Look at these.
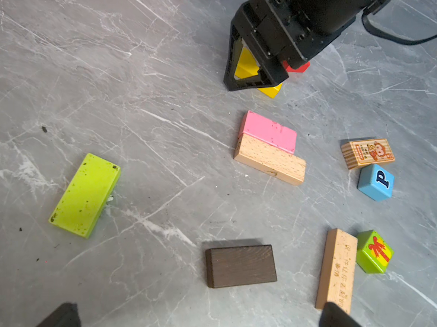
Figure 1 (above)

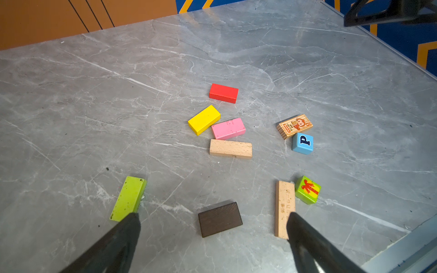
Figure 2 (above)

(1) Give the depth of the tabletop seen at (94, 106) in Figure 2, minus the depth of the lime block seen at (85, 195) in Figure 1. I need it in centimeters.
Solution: 13.1 cm
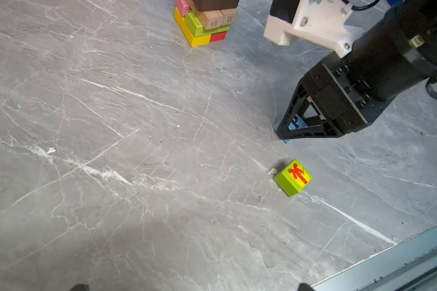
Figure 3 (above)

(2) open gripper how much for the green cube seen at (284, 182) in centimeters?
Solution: 3.4 cm
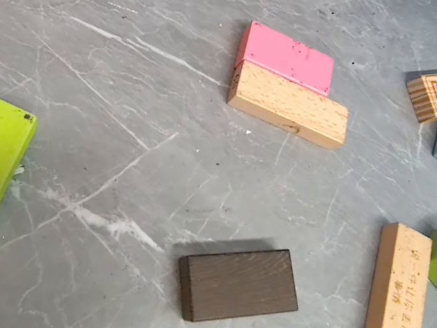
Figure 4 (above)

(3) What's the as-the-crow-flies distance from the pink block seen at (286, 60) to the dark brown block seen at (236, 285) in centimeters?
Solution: 13.4 cm
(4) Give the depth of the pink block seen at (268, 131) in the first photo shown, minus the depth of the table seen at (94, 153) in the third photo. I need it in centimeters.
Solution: 4.6 cm
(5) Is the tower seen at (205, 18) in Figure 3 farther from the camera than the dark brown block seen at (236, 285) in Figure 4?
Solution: Yes
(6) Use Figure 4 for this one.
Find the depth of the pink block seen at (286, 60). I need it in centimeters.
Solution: 27.7 cm
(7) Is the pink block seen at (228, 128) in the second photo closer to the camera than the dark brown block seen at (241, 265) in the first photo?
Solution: No
